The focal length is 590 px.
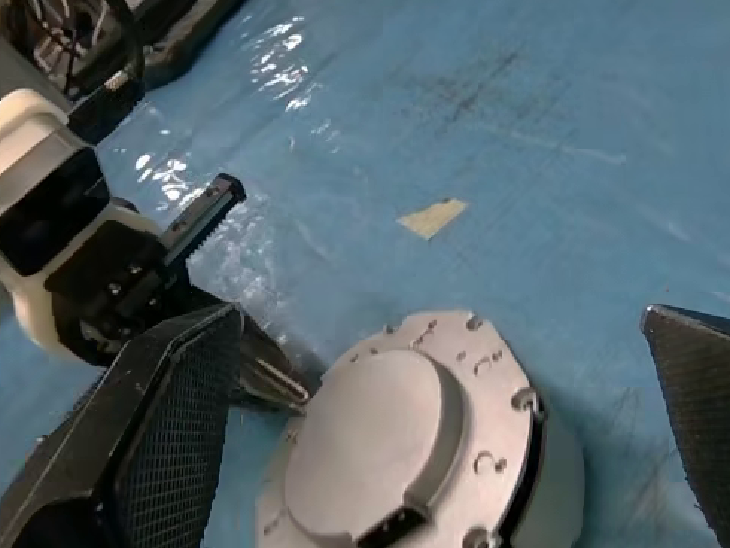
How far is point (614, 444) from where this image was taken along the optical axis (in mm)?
168

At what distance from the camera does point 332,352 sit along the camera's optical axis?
0.255 meters

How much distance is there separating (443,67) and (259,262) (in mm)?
171

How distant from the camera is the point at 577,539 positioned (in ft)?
0.518

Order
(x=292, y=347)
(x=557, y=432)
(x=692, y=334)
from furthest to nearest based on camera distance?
(x=292, y=347), (x=557, y=432), (x=692, y=334)

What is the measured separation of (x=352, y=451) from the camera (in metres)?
0.153

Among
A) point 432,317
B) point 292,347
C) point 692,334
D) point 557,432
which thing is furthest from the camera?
point 292,347

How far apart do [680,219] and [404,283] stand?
0.112 m

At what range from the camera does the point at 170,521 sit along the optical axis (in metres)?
0.070

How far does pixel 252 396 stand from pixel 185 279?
60mm

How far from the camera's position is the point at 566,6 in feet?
1.123

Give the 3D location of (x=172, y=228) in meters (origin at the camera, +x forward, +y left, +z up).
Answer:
(0.227, 0.074, 0.017)

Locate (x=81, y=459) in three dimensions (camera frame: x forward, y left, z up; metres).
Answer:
(0.061, 0.029, -0.019)

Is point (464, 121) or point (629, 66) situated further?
point (464, 121)

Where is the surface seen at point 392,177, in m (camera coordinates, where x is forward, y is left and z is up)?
(0.322, -0.016, 0.052)

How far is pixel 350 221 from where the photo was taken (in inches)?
12.39

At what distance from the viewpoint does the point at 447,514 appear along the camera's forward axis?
0.429 feet

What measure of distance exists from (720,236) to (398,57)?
0.926ft

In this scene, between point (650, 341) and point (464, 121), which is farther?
point (464, 121)

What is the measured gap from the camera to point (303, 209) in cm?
34.9

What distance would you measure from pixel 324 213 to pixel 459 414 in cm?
20.6

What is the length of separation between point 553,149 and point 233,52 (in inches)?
18.13

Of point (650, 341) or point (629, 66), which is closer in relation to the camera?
point (650, 341)
